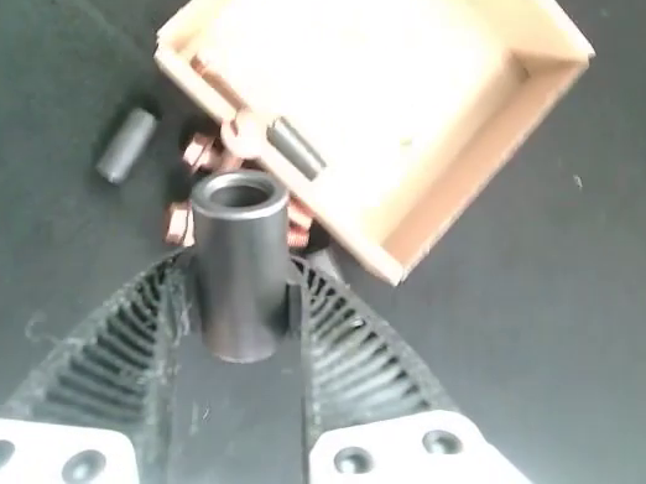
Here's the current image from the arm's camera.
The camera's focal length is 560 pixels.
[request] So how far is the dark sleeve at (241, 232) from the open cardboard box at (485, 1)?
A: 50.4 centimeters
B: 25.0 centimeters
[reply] B
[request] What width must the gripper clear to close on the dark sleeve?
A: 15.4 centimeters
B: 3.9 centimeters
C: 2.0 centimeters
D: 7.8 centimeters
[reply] C
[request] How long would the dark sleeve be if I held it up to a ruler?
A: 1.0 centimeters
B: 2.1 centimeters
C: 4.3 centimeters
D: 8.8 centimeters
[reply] C
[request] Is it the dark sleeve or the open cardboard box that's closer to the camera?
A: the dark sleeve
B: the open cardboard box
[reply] A
